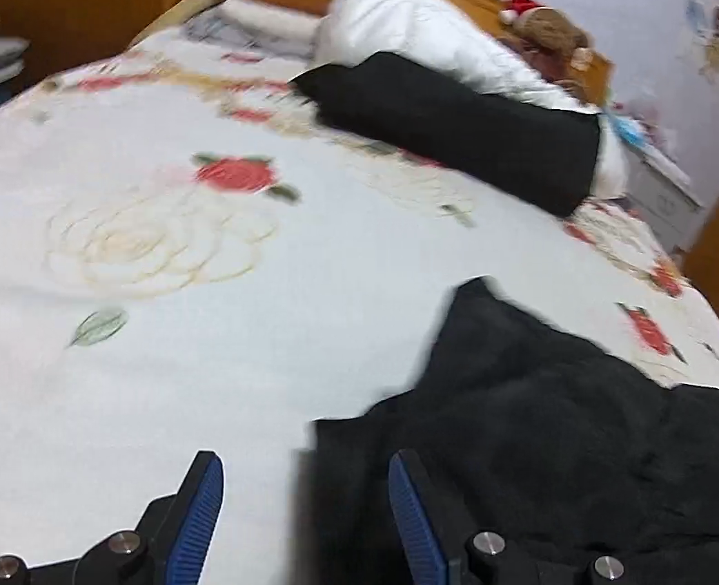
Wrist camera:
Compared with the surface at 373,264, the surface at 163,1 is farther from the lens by 497 mm.
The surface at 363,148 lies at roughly 605 mm from the camera.
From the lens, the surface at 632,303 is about 561 mm away.
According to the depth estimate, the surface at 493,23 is 1257 mm from the camera.
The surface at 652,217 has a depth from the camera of 1271 mm.
